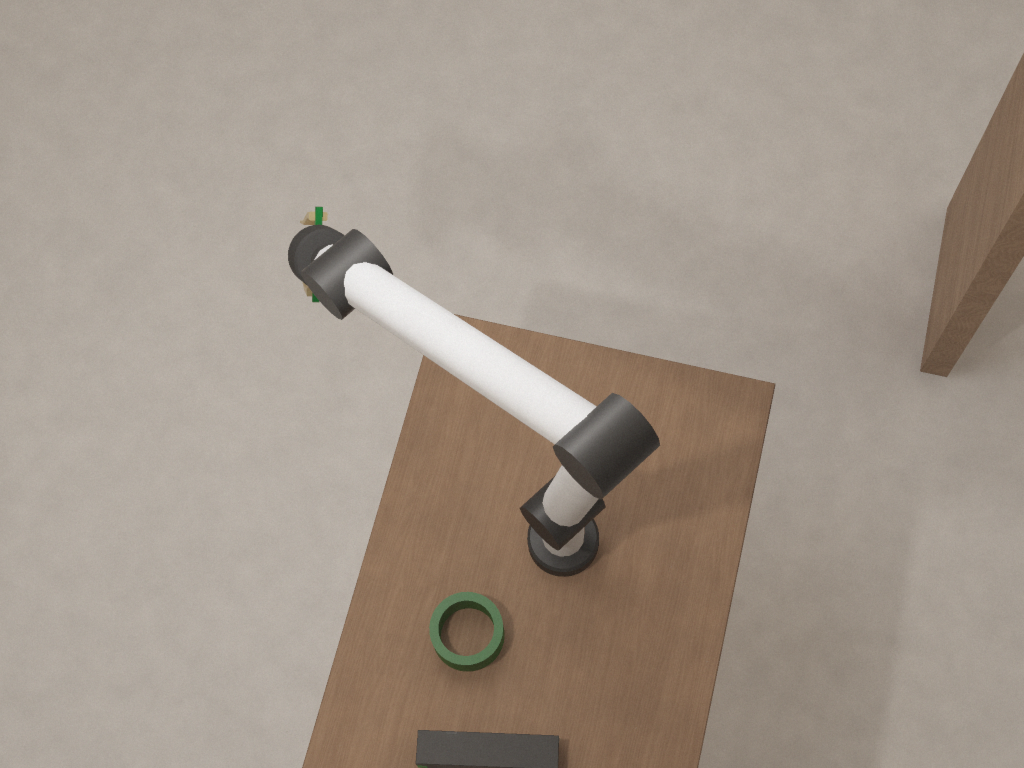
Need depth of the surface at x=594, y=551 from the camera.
2.08 meters.
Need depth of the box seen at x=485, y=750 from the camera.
1.98 meters.
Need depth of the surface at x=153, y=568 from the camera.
2.89 meters.
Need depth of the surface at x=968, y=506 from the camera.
2.87 meters.
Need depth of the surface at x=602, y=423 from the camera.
1.54 meters.
